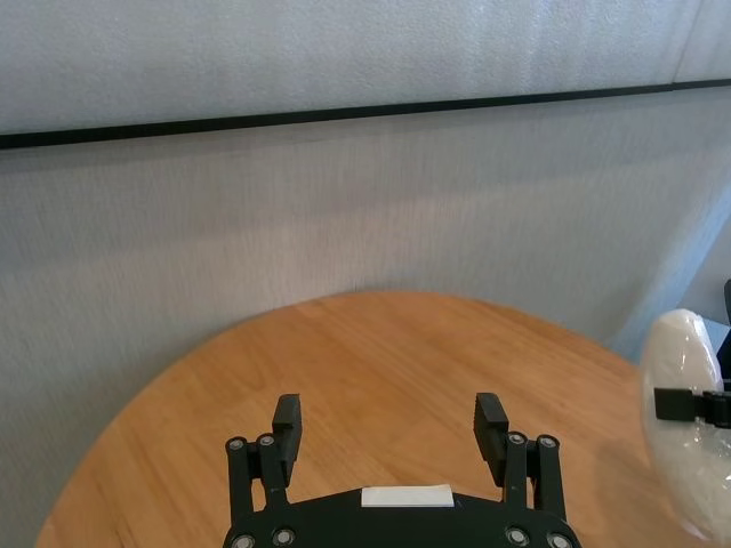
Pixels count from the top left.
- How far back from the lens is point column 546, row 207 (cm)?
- Looks like 73.7 cm.
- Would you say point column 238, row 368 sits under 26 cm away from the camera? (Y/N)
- N
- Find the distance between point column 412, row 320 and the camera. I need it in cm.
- 56.9 cm, roughly.
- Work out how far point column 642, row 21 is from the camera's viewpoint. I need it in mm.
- Point column 642, row 21 sits about 603 mm away.
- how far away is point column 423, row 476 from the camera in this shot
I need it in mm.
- It's roughly 383 mm from the lens.
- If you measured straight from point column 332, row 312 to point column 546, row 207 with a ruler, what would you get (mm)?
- Best guess: 410 mm.
